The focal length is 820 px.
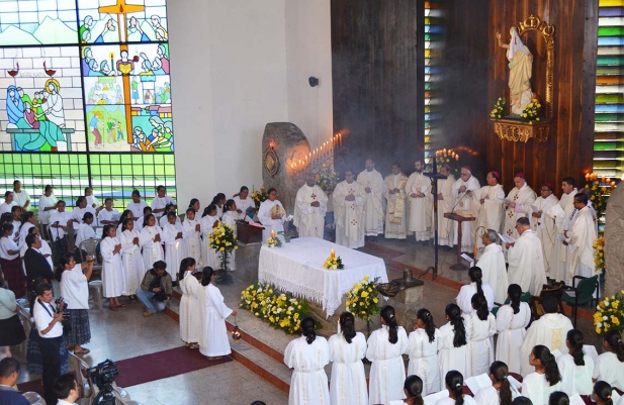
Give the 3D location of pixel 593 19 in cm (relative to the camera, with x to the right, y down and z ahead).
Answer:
(443, -288, 1289)

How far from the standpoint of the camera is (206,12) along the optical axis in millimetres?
17503

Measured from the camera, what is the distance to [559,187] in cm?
1375

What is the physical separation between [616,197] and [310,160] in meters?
8.12

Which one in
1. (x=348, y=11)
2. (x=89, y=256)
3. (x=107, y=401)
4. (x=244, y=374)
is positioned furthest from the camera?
(x=348, y=11)

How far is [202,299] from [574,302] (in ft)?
16.8

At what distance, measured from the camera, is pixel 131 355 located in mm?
11770

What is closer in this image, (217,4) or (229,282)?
(229,282)

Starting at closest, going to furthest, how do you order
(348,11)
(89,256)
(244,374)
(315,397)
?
(315,397)
(244,374)
(89,256)
(348,11)

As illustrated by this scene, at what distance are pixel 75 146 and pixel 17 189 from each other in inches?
84.0

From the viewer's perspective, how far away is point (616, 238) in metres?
9.78

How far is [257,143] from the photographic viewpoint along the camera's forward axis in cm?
1842

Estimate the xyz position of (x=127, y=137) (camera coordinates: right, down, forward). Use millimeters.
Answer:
(-4163, -1464, 18545)

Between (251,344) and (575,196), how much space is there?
5.23 m

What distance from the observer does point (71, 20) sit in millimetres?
18296

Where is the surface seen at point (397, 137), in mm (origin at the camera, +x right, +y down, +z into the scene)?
(1710, -1287, 16289)

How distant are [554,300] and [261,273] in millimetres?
4912

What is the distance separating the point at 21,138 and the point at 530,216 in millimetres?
11576

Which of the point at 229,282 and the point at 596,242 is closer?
the point at 596,242

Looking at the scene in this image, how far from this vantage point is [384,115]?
1645 centimetres

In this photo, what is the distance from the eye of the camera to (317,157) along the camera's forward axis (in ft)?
56.2

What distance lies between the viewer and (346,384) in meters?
9.40
